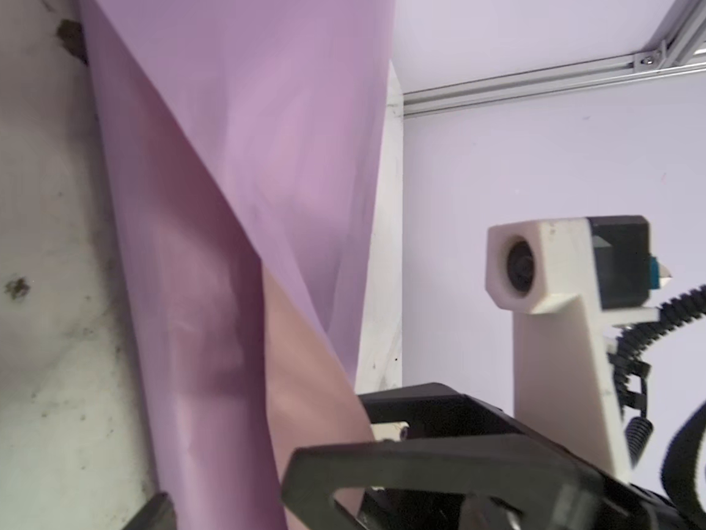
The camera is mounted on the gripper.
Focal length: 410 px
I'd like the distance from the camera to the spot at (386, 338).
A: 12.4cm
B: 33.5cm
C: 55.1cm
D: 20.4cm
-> C
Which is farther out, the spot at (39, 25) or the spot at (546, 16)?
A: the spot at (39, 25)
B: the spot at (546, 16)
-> B
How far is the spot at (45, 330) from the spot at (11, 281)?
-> 1.6cm
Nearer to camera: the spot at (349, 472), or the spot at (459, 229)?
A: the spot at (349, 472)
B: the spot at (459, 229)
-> A
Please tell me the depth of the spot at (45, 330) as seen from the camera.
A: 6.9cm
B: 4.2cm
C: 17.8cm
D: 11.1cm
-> D
